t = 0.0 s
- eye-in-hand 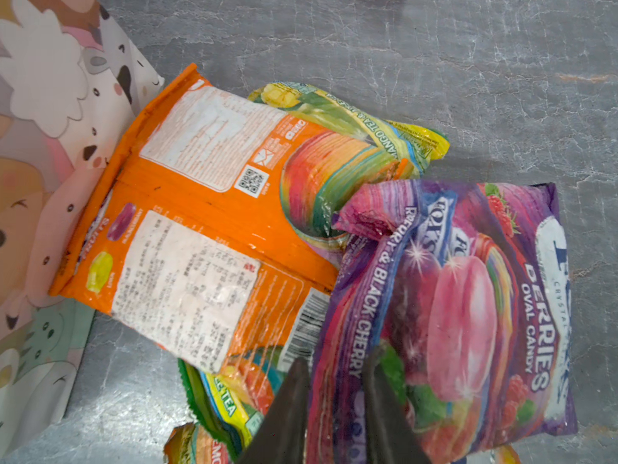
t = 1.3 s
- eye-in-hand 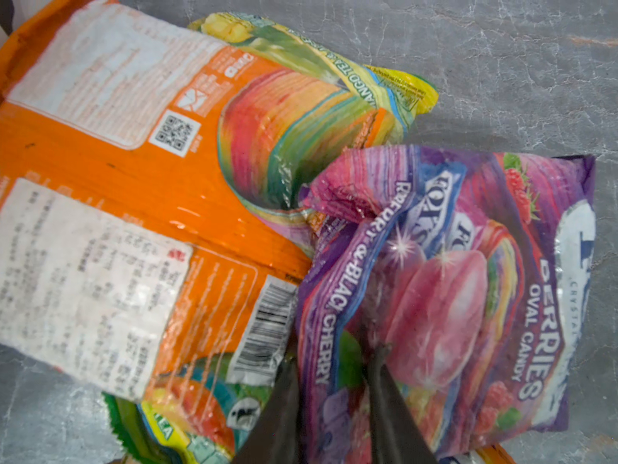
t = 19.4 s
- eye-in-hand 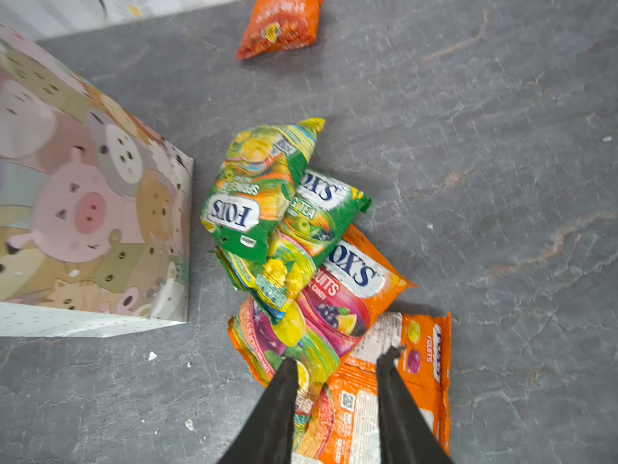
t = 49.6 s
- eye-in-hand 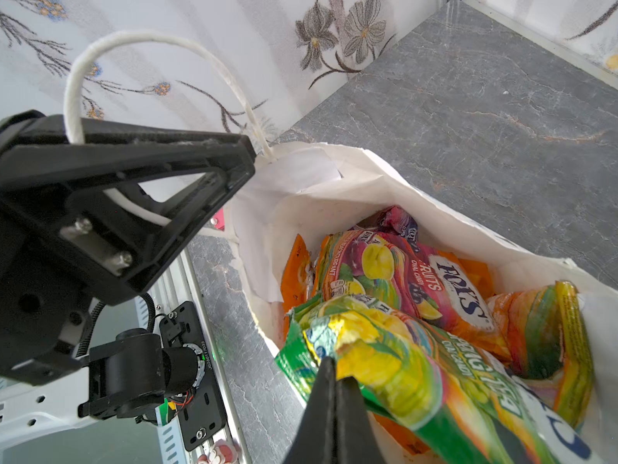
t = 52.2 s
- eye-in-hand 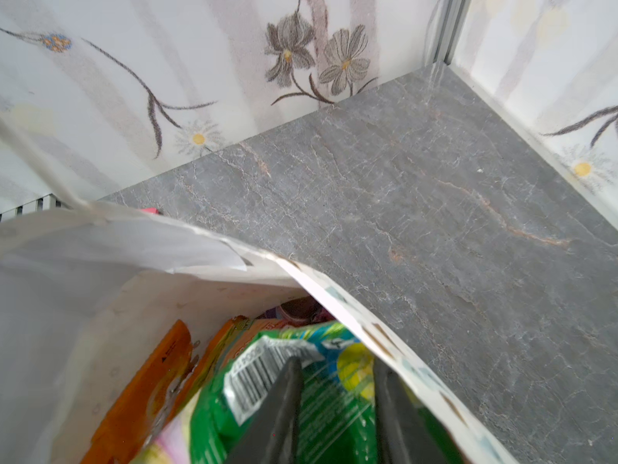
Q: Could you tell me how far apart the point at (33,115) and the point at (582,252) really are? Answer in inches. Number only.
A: 28.0
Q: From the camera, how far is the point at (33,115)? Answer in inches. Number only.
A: 14.5
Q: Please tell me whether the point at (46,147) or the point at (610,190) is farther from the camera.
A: point at (46,147)
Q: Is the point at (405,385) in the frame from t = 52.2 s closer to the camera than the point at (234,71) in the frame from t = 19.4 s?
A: Yes
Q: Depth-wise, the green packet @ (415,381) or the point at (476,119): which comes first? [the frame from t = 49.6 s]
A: green packet @ (415,381)
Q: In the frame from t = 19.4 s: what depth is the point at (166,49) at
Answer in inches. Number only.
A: 18.7
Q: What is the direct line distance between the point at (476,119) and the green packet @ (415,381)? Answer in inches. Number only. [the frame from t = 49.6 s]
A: 17.4
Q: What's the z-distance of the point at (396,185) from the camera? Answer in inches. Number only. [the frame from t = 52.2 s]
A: 14.7
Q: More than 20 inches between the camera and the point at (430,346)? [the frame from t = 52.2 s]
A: No
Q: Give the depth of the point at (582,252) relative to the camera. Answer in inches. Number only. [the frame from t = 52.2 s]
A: 11.6
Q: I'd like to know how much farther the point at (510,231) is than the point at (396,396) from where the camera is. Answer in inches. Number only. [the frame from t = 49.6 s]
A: 9.6
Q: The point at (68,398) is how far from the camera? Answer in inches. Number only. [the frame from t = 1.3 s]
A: 5.6
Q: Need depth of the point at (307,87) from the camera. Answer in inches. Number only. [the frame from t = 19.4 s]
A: 14.5
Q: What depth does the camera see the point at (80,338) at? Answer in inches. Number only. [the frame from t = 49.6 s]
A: 4.7
